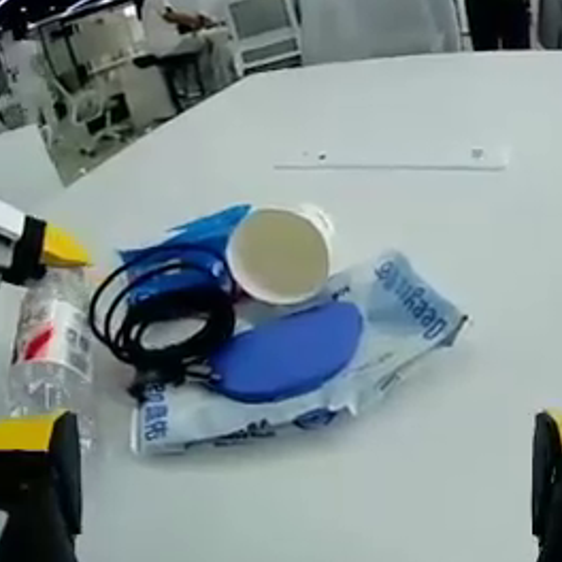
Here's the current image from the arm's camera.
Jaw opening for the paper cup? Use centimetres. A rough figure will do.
8 centimetres
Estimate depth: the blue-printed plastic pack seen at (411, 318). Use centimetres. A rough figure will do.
29 centimetres
